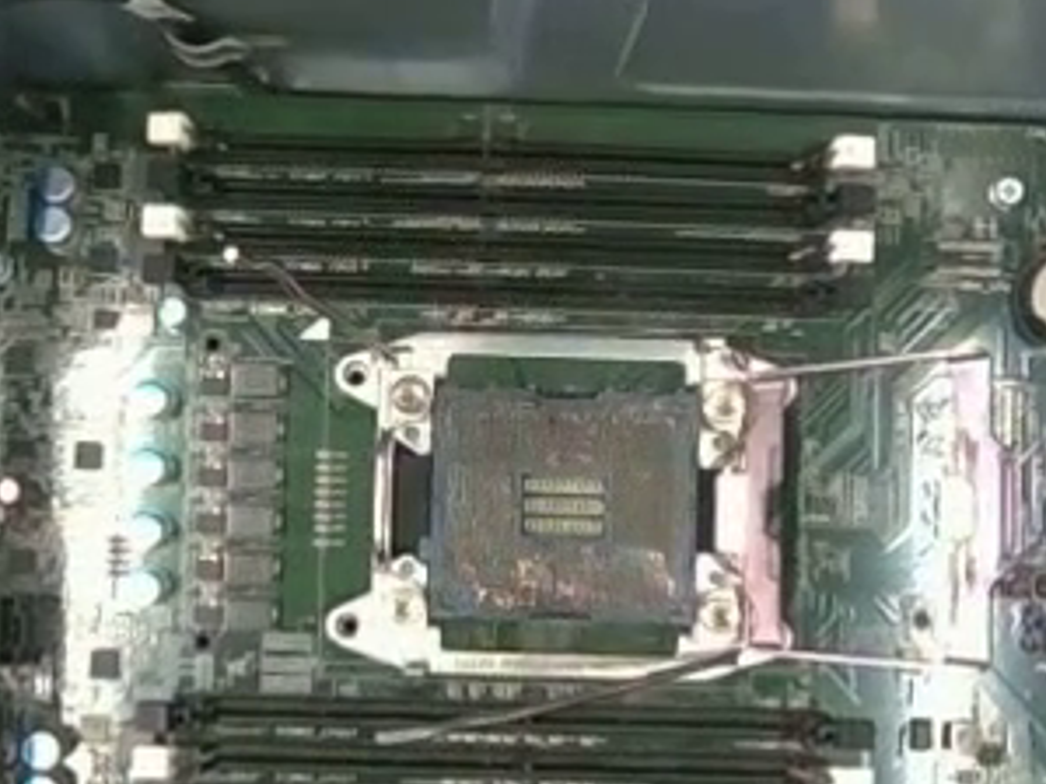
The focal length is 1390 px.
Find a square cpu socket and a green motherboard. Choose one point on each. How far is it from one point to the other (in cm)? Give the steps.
Square cpu socket: at (561, 495), depth: about 30.9 cm
Green motherboard: at (404, 470), depth: about 31.0 cm
Difference in the image plane: about 3.5 cm
Depth difference = 31.0 - 30.9 = 0.1 cm
Total distance = sqrt(difference in the image plane^2 + depth difference^2) = sqrt(3.5^2 + 0.1^2) = 3.5 cm
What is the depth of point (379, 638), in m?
0.309
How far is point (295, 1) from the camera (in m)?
0.266
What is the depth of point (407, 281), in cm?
31.1
